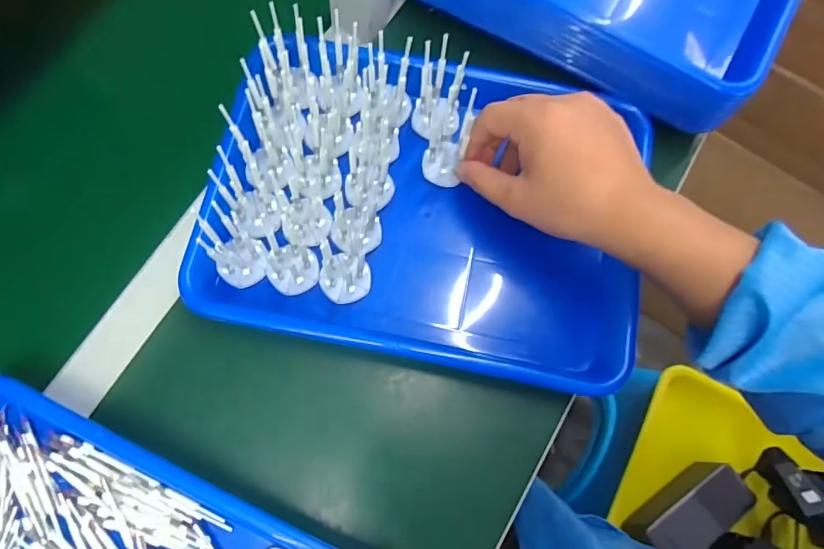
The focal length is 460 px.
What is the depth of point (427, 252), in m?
0.328
